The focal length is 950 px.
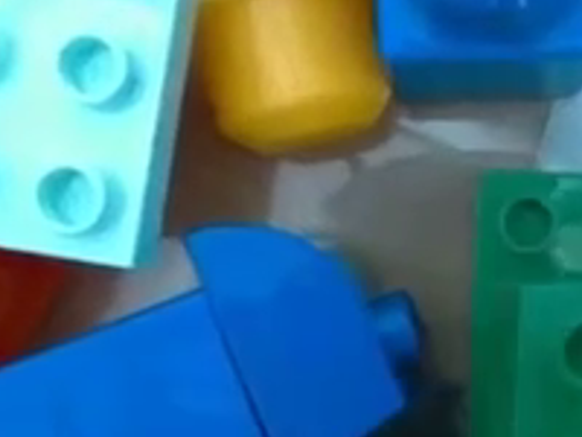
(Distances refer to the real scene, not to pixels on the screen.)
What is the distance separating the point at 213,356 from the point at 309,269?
0.02 metres

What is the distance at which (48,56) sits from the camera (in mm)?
126

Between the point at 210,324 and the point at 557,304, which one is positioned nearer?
the point at 557,304

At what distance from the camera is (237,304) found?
0.438 ft

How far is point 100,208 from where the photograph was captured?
0.12 metres

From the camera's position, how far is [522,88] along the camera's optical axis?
14.2 cm

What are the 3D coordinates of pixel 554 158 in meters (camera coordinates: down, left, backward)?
(-0.011, -0.046, -0.159)

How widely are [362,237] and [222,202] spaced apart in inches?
0.96

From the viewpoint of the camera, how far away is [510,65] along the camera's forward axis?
12.4cm

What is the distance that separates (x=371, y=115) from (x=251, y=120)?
0.057 ft

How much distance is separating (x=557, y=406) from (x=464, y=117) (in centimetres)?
6.5

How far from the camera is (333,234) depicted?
0.17 m

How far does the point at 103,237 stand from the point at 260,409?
31 mm

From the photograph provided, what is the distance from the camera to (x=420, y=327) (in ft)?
0.51

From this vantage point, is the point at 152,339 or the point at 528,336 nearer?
the point at 528,336

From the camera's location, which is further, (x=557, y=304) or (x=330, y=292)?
(x=330, y=292)

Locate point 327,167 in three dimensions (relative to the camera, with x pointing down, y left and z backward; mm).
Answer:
(-9, -7, -166)

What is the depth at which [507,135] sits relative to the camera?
160mm

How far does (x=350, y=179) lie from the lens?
0.17m

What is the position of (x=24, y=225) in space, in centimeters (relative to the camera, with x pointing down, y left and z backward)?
(0.1, 3.1, -12.6)
